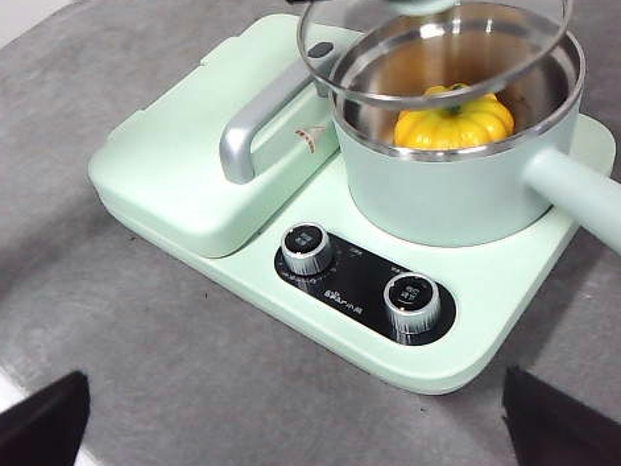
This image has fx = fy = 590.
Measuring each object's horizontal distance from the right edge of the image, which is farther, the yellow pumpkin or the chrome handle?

the chrome handle

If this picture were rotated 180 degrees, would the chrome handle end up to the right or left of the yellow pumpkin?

right

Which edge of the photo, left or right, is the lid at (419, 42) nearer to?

right

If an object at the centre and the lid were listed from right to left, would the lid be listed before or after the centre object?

before

